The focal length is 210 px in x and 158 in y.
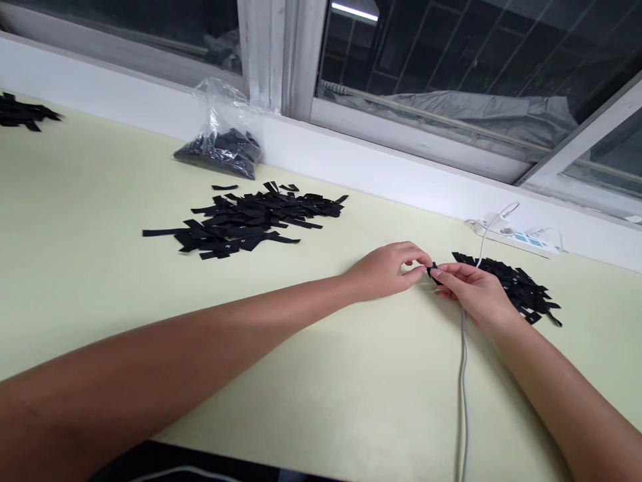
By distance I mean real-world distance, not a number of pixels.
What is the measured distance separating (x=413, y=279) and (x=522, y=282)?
257 mm

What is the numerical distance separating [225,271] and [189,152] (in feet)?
1.32

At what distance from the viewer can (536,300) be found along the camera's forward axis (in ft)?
1.08

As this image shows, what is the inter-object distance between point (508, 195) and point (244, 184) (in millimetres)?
641

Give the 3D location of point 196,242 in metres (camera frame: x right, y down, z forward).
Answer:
(-0.172, 0.002, 0.351)

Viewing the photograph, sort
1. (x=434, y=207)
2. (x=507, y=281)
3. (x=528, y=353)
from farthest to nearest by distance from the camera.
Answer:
(x=434, y=207), (x=507, y=281), (x=528, y=353)

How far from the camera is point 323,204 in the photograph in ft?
1.60

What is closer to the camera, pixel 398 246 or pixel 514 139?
pixel 398 246

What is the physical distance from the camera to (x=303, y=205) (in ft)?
1.49

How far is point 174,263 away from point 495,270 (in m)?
0.52

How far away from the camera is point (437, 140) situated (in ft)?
1.72

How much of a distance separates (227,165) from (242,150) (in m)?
0.07

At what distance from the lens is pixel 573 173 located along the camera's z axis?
1.398 feet

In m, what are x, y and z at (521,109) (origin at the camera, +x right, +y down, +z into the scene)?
(0.573, -0.504, 0.506)

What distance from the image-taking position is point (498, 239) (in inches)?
19.34

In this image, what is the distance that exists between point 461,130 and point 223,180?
28.07 inches

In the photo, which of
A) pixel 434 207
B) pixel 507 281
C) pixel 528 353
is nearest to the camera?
pixel 528 353

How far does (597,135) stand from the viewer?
34.2 cm

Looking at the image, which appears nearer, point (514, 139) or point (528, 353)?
point (528, 353)

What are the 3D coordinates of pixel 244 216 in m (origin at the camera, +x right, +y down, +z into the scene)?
(-0.120, -0.053, 0.385)

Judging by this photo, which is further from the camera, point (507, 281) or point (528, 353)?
point (507, 281)

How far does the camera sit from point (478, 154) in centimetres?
51.1

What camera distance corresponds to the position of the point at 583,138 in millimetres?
355
